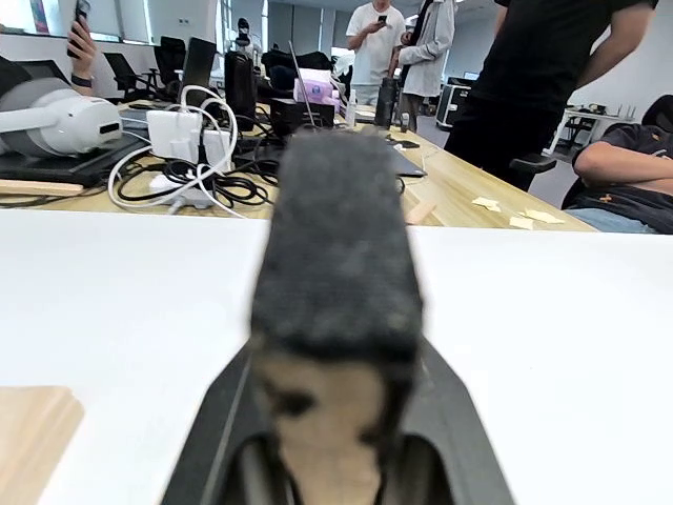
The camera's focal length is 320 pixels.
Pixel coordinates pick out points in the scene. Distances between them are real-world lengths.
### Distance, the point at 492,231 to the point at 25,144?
718 millimetres.

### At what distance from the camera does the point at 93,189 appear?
477 millimetres.

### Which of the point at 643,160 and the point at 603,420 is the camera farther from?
The point at 643,160.

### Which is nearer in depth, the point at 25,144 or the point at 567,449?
The point at 567,449.

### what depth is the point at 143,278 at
300 millimetres.

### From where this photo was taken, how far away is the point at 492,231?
486 millimetres.

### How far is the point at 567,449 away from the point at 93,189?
624 millimetres.

